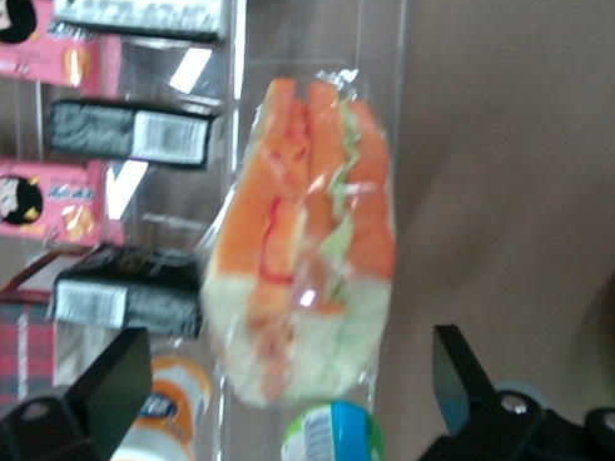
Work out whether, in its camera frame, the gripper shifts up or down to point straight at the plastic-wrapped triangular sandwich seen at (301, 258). Up
